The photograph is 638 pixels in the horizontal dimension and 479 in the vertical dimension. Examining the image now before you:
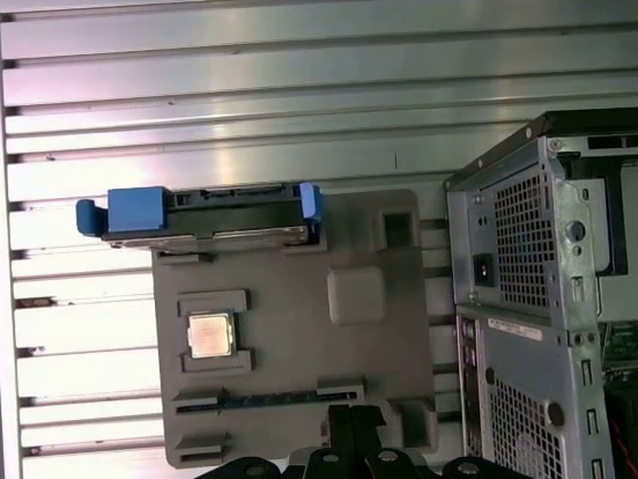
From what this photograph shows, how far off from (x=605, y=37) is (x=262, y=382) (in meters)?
0.411

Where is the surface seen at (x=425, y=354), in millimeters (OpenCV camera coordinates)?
(87, 93, 367)

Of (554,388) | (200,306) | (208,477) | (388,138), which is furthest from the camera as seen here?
(388,138)

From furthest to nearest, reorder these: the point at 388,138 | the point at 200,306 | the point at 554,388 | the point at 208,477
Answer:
the point at 388,138 > the point at 200,306 > the point at 554,388 > the point at 208,477

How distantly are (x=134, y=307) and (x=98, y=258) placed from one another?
50mm

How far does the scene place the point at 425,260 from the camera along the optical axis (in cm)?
37.9

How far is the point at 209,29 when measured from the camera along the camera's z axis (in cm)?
39.0

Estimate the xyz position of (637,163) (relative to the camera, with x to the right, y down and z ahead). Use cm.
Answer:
(15.6, -3.7, 22.2)

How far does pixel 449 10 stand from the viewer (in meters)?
0.393

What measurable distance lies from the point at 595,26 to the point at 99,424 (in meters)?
0.536

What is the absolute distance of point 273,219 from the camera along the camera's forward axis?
0.223 meters

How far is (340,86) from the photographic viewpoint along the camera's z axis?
1.272ft

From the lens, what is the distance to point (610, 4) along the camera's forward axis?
39.5 cm

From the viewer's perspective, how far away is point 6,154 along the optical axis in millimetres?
381

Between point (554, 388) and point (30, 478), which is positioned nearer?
point (554, 388)

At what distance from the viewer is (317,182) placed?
1.255 feet

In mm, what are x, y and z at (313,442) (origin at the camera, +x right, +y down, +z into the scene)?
(-4, 161, 359)

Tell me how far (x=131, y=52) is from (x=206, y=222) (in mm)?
246

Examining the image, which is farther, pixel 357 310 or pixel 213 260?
pixel 213 260

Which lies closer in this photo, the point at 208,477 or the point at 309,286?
the point at 208,477

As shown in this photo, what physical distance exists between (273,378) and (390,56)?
0.284 m

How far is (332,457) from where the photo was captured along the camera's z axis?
0.114m

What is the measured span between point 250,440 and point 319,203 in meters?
0.230
